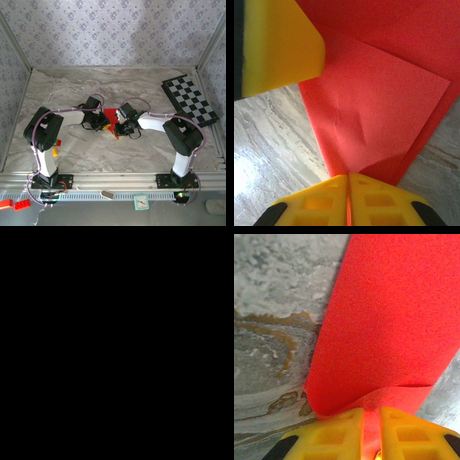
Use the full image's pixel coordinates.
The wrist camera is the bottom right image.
how far left right up down to get on the paper at pixel (403,319)
Measure in centimeters. No need to be exact. Answer in JSON. Positive means right and down.
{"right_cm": 1, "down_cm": -5}

Where along the depth axis is the paper at pixel (403,319), counting from the camera? Measure in centimeters. No need to be exact. Answer in JSON.
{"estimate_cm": 7}

